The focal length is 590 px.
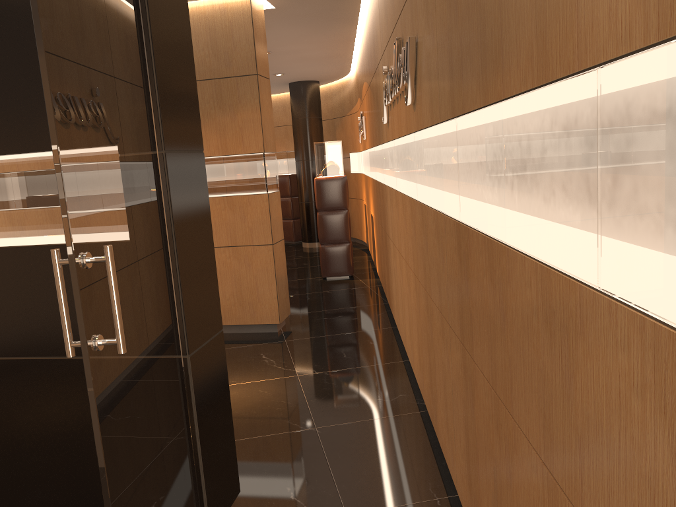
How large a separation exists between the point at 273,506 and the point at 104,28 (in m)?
2.34

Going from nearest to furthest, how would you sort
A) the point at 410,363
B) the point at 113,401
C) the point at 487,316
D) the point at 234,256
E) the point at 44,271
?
the point at 113,401, the point at 487,316, the point at 44,271, the point at 410,363, the point at 234,256

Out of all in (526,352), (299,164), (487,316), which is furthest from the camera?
(299,164)

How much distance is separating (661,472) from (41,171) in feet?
8.21

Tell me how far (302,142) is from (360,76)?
2.88m

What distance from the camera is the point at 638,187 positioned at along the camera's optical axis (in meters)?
0.92

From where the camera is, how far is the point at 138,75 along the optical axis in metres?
2.23

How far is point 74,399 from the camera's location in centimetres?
268

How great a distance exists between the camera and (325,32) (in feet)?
23.9

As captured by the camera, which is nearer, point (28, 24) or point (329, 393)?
point (28, 24)

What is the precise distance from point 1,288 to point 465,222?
2.07 meters

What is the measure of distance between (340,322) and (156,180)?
164 inches

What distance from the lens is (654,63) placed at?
2.78 ft

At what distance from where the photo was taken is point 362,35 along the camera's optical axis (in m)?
7.89

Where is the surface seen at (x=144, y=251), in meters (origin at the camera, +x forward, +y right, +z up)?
(2.16, -0.71, 0.01)

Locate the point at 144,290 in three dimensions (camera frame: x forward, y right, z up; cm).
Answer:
(212, -70, -13)

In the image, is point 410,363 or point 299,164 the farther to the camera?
point 299,164

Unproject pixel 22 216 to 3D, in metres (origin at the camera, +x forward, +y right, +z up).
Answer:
(2.58, -1.39, 0.16)

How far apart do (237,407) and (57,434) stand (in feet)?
5.48

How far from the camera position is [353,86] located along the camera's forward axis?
36.6ft

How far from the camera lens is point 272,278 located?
5974 millimetres

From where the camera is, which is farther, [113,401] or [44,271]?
[44,271]

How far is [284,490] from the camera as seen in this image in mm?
3143
